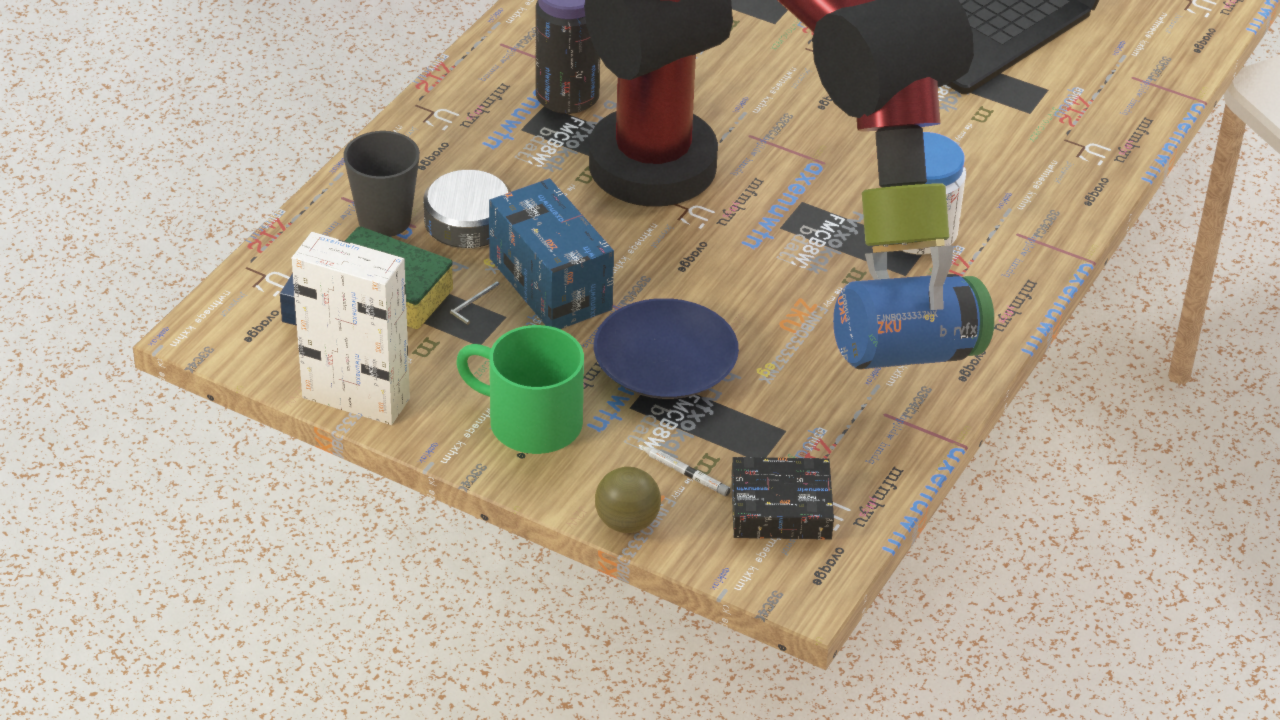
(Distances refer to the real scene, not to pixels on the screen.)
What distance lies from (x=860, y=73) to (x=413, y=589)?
1057 mm

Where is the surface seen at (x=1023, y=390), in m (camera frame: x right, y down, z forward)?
(0.478, 0.038, 3.504)

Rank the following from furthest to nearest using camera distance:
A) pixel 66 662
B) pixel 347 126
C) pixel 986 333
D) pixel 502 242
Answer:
1. pixel 347 126
2. pixel 66 662
3. pixel 502 242
4. pixel 986 333

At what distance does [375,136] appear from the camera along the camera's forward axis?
267.8 centimetres

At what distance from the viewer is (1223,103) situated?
394.6 centimetres

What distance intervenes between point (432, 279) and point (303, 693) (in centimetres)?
71.0

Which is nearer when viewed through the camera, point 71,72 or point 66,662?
point 66,662

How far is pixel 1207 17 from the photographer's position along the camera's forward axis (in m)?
2.988

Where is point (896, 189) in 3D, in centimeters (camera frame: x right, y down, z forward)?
(22.1, -14.7, 242.9)

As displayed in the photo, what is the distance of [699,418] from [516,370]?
169mm

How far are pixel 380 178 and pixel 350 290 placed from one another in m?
0.245

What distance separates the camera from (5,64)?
3.939 metres

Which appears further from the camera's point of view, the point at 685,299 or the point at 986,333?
the point at 685,299

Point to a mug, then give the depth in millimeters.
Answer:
(531, 387), 2428 millimeters

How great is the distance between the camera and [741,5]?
9.783 ft

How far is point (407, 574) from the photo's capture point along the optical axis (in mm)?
3249

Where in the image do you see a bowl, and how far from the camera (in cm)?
(666, 348), 257.9 cm

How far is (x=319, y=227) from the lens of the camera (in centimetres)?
269.8

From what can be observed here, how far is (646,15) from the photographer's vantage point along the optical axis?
2.591m
